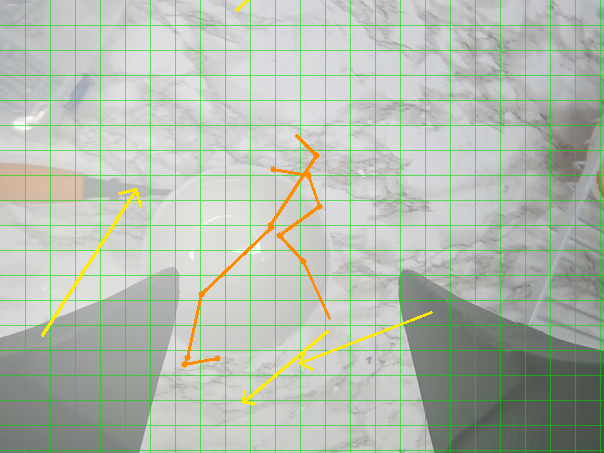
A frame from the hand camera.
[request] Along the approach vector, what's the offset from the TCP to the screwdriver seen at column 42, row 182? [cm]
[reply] 10.1
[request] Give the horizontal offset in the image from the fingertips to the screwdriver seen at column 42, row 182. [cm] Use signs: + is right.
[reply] -16.9
